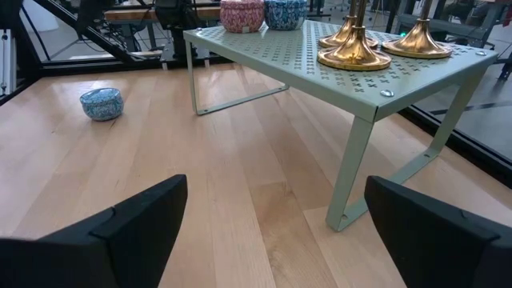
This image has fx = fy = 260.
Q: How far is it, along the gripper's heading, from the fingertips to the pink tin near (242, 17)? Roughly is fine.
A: Approximately 29 centimeters
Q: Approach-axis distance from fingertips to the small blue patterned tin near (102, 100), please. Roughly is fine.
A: Approximately 32 centimeters
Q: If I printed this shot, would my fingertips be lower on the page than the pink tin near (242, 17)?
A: Yes
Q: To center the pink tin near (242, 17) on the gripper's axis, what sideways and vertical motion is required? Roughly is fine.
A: 3 centimeters left, 9 centimeters up
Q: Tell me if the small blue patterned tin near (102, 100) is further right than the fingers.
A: No
